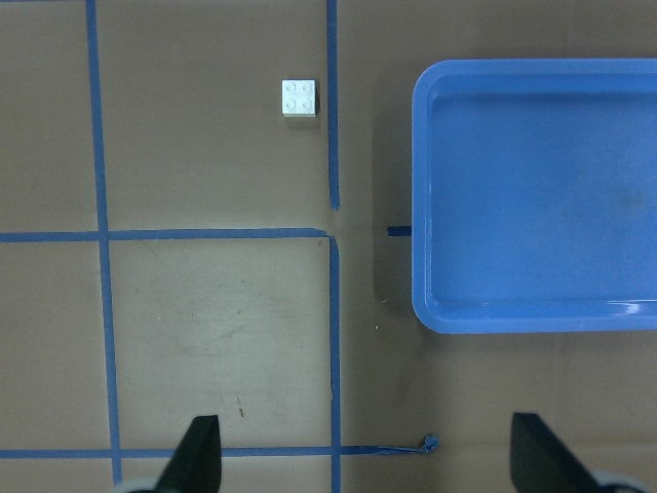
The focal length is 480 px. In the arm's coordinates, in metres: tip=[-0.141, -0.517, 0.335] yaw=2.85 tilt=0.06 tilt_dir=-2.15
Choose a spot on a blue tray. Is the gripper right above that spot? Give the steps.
Blue tray: pixel (535, 151)
Where the gripper would land: (340, 284)
Offset right in the image ≈ 0.202 m
Offset up in the image ≈ 0.135 m
Image right, in the arm's axes = (cos(yaw), sin(yaw)) = (cos(2.85), sin(2.85)) = (-0.958, 0.287)
Image up, in the arm's axes = (-sin(yaw), cos(yaw)) = (-0.287, -0.958)
Move = offset right × image right + offset up × image up = 0.202 × (-0.958, 0.287) + 0.135 × (-0.287, -0.958) = (-0.232, -0.071) m
Goal = tip + move = (-0.141, -0.517) + (-0.232, -0.071) = (-0.373, -0.588) m
Length of the move = √((-0.232)² + (-0.071)²) = 0.243 m
Lined up (within 0.02 m)? 0.243 ≥ 0.02, so no
